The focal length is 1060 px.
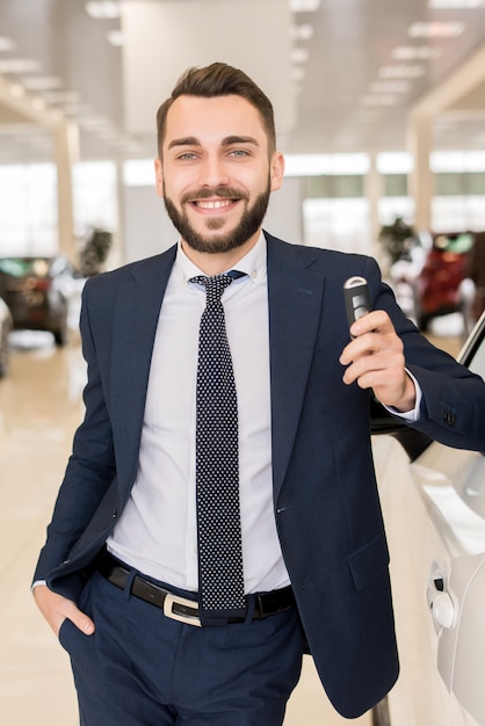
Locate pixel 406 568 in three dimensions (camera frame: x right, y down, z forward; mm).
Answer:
(311, 390, 2006)

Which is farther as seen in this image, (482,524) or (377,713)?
(377,713)

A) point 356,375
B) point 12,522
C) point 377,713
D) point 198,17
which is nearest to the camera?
point 356,375

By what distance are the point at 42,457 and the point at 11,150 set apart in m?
29.0

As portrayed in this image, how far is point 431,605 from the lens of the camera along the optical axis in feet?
5.27

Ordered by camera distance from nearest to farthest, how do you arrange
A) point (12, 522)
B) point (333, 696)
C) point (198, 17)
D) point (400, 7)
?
point (333, 696) < point (12, 522) < point (198, 17) < point (400, 7)

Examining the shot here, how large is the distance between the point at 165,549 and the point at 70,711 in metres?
1.97

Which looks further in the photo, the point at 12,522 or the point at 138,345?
the point at 12,522

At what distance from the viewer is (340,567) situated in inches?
64.9

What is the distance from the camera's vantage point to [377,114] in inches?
1079

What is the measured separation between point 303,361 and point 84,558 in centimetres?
52

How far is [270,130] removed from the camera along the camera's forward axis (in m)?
1.82

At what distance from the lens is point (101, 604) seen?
180 cm

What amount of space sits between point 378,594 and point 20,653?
2.57m

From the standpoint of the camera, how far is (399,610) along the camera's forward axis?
83.0 inches

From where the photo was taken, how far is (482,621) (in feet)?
4.27

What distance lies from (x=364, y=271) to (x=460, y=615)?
0.59 m

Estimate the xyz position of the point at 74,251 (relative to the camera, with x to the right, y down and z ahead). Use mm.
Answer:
(-4157, -2776, 26281)

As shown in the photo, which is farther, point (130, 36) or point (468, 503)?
point (130, 36)

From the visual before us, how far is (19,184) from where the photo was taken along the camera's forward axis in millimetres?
38750

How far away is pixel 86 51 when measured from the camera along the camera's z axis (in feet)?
57.7

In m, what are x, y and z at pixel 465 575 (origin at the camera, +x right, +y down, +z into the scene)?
(0.30, 0.29, 1.45)

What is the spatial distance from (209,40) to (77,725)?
9984 millimetres
